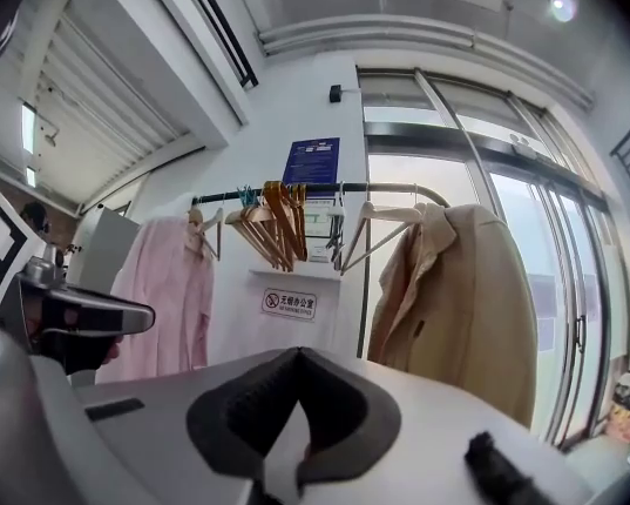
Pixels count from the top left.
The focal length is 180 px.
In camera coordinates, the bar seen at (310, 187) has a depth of five hundred eight millimetres.
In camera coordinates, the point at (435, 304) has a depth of two hundred sixty-three millimetres.
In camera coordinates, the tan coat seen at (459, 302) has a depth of two hundred fourteen millimetres.
